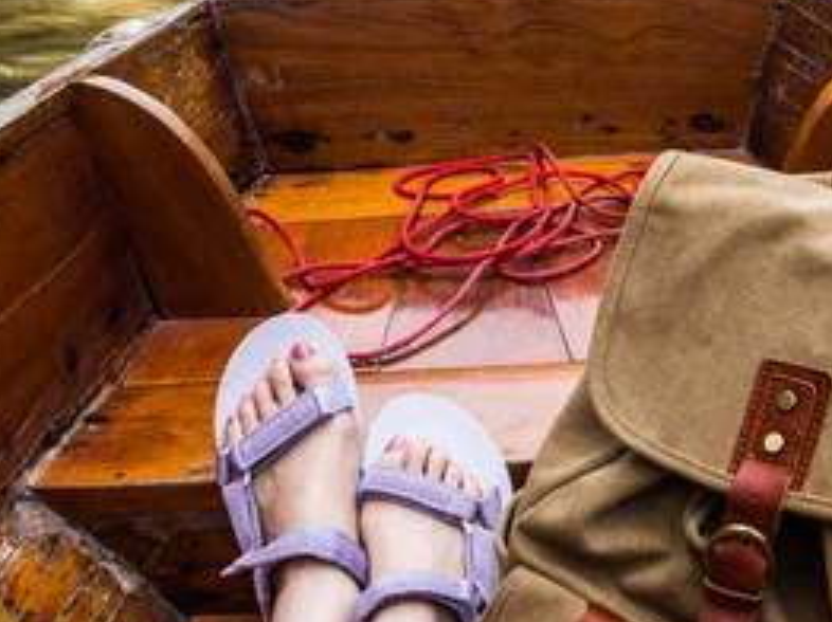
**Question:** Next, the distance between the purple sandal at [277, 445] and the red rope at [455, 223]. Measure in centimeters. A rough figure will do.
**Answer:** 51 cm

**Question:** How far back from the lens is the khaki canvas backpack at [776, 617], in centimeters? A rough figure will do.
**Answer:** 76 cm

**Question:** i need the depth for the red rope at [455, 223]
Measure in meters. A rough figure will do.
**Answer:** 1.53 m

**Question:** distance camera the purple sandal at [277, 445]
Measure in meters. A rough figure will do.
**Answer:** 1.05 m

